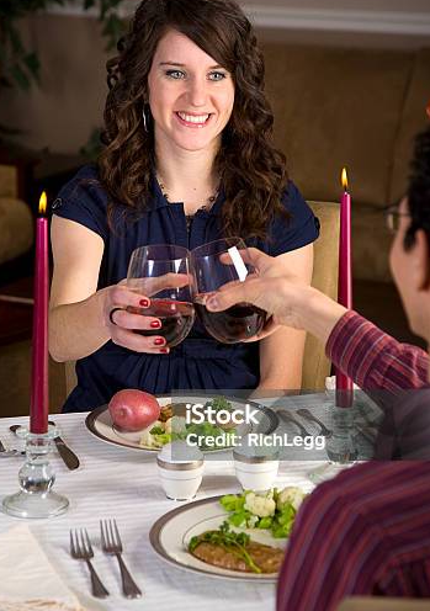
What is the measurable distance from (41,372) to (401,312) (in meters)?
2.72

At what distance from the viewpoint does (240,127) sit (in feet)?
7.38

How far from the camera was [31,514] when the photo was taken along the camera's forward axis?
4.71 ft

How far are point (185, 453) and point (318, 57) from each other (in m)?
3.44

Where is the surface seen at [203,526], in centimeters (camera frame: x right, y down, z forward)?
(-1, 24, 138)

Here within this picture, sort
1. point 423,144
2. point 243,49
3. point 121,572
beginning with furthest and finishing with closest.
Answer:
point 243,49 → point 121,572 → point 423,144

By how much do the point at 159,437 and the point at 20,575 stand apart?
1.36 ft

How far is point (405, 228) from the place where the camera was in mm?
964

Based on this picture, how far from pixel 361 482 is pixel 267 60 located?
13.4 feet

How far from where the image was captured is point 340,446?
5.23 feet

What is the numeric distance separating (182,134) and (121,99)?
7.2 inches

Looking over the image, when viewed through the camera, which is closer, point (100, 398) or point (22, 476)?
point (22, 476)

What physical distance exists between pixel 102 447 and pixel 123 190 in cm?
68

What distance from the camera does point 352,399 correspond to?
1.58 metres

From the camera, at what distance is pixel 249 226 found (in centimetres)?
223

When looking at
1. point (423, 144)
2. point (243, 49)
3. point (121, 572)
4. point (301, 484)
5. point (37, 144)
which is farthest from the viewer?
point (37, 144)

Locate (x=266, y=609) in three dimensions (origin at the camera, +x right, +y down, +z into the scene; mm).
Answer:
(51, 297, 1221)

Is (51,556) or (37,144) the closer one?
(51,556)

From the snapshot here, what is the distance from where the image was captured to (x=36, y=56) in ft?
17.7

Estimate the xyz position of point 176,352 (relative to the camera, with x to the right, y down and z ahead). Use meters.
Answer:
(-0.07, 0.08, 2.20)

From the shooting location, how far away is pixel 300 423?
1728mm

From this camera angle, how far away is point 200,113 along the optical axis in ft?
7.06

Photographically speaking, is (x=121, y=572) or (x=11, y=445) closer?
(x=121, y=572)
